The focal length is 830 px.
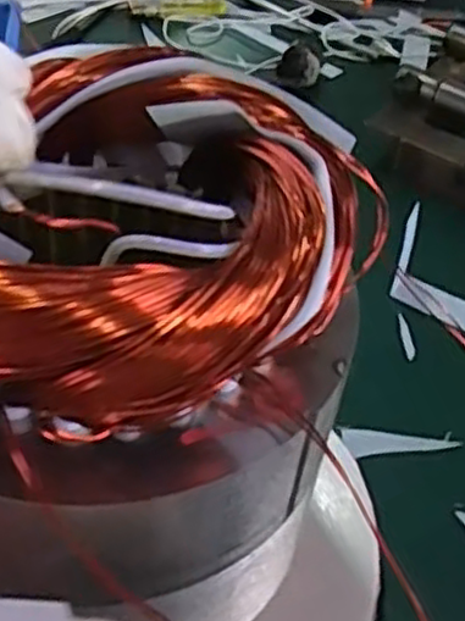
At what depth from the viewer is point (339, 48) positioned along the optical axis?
0.69 metres

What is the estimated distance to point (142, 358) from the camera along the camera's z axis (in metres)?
0.19

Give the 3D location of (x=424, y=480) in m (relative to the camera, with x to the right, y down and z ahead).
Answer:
(0.088, 0.077, 0.402)

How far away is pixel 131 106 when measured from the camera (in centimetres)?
27.1

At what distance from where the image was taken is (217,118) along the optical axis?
0.850ft

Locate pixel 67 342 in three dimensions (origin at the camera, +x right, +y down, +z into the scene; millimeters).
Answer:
(-36, 7, 184)

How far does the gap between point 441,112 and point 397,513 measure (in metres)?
0.30

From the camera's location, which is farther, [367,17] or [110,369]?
[367,17]

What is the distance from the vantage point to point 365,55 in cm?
68.8

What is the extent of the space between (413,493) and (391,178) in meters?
0.25

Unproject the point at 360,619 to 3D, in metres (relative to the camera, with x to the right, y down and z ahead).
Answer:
(0.047, 0.112, 0.325)

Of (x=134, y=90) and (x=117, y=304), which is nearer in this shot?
(x=117, y=304)

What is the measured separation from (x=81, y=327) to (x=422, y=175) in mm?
422

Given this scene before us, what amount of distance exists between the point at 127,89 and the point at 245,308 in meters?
0.11

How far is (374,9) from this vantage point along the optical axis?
747 millimetres

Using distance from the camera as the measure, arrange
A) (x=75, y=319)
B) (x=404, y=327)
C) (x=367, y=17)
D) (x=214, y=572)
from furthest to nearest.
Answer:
(x=367, y=17), (x=404, y=327), (x=214, y=572), (x=75, y=319)

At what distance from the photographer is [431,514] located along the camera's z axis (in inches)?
15.34

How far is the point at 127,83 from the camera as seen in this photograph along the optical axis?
263 millimetres

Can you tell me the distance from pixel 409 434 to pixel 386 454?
1.6 cm

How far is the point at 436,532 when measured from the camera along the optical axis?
0.38 m

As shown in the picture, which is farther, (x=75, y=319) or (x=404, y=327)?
(x=404, y=327)

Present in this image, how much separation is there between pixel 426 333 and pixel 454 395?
0.05 metres

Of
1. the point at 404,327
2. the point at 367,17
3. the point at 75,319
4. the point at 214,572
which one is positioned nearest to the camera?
the point at 75,319
